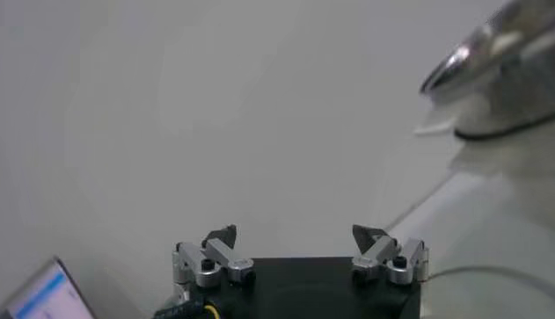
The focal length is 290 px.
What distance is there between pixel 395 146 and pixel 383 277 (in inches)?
20.29

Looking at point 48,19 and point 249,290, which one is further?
point 48,19

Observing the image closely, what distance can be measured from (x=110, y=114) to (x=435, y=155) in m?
0.75

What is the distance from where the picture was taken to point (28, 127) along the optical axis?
709 millimetres

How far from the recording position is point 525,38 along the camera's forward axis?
208 millimetres

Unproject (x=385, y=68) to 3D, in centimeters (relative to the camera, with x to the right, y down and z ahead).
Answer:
(23.1, -19.5, 61.4)

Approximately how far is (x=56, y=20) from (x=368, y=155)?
791 mm

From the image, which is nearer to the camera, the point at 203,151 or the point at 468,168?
the point at 468,168

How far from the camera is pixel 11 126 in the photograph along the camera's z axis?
2.347 feet

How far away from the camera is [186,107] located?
66.3 centimetres

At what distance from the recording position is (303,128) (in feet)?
2.10

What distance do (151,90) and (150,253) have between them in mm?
390

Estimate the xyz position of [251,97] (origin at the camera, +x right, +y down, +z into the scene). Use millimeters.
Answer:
(-57, -137, 646)

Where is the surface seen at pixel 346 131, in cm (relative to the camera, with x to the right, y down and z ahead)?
(15.0, -6.1, 63.1)

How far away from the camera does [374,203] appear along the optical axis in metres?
0.64

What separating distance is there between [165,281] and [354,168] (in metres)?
0.53

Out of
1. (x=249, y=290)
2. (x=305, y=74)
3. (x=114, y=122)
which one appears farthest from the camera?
(x=114, y=122)

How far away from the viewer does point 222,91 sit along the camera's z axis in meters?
0.65

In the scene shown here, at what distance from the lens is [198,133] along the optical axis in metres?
0.66

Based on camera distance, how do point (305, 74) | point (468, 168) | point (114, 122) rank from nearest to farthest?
point (468, 168)
point (305, 74)
point (114, 122)

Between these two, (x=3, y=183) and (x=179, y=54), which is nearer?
(x=179, y=54)

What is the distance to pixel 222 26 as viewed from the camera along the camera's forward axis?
641 millimetres

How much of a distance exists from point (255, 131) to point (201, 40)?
0.773 feet
